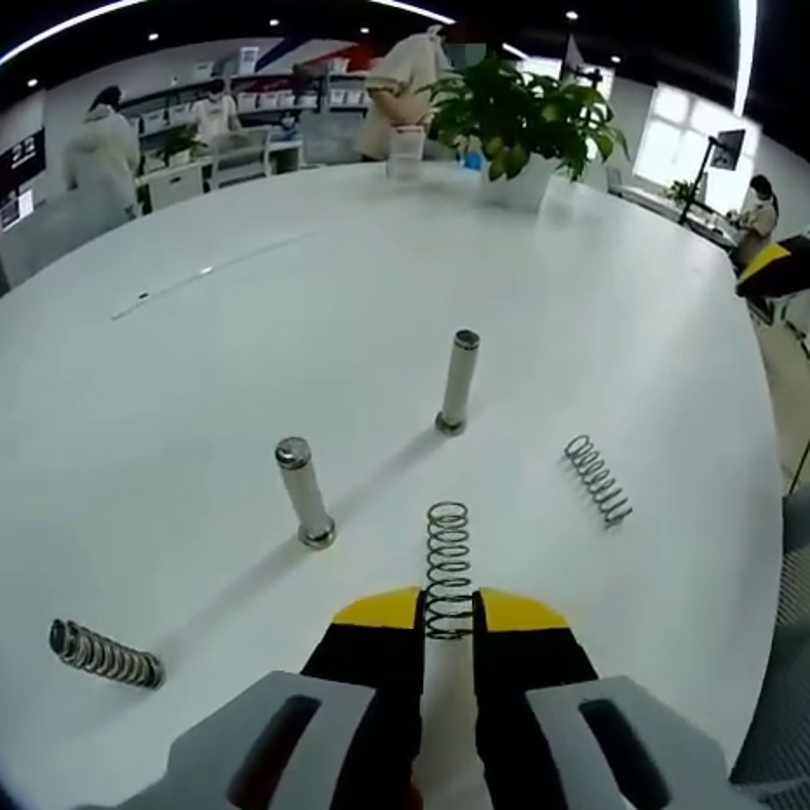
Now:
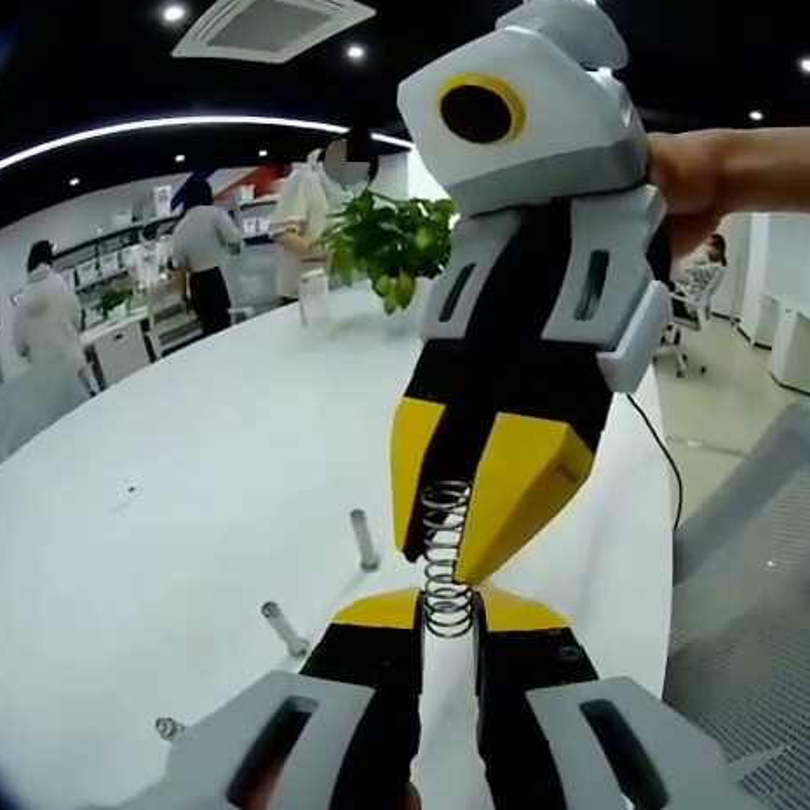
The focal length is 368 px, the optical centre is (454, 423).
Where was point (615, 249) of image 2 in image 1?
moved
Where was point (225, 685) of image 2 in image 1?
[188, 569]
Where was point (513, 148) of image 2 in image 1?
moved
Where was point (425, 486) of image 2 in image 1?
moved
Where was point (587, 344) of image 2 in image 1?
moved
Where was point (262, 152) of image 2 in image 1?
[363, 29]
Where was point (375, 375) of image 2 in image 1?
[465, 238]
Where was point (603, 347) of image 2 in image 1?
moved
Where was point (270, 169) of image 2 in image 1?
[369, 48]
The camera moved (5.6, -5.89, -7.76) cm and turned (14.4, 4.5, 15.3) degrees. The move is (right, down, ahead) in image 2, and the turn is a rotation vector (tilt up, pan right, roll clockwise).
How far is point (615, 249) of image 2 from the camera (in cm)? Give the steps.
Match in image 1: it moved, so can't triangulate
Depth: about 8.9 cm
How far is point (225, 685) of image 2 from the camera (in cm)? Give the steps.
Match in image 1: (188, 569)
Lens distortion: too large to triangulate
Depth: about 16.8 cm
